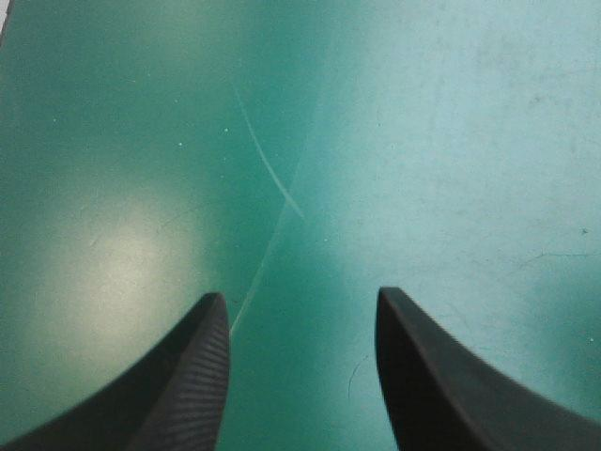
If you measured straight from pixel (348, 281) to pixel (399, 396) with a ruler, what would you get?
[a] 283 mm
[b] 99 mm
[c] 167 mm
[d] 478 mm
c
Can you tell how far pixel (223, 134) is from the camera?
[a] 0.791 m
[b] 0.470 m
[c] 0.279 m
c
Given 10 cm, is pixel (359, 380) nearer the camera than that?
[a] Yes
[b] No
b
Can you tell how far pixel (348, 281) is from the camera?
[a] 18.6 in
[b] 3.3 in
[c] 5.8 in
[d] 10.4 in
d
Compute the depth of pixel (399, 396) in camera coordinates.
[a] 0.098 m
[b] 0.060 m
a
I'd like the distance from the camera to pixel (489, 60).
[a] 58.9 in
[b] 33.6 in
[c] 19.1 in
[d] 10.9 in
d
